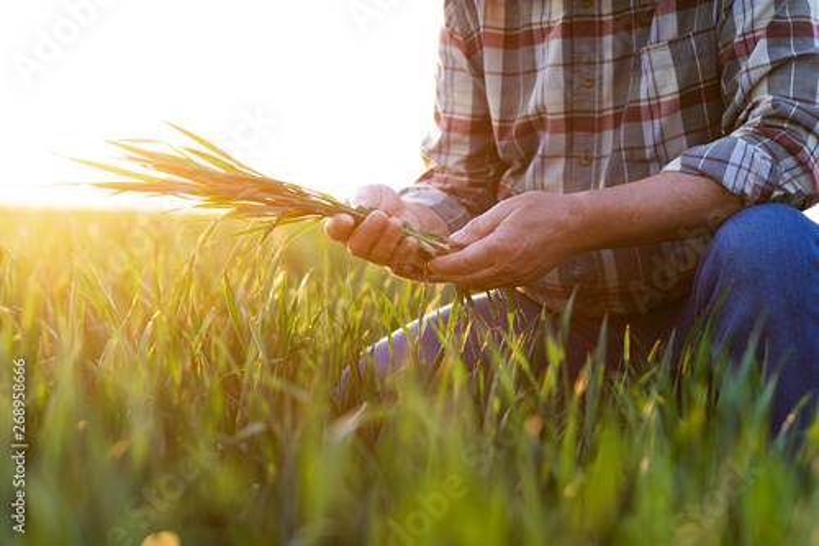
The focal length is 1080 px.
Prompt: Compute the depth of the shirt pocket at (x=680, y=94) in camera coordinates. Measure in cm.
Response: Approx. 122.7 centimeters.

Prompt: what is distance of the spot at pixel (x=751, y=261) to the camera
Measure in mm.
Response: Approx. 1062 millimeters.

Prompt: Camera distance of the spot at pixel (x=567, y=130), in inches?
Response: Approx. 50.9 inches.

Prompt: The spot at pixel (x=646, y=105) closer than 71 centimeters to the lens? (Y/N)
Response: N.

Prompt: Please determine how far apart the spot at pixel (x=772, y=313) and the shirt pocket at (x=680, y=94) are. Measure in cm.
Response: Approx. 30.5 centimeters.

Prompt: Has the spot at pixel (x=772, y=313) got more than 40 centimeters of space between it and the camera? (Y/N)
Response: Y.

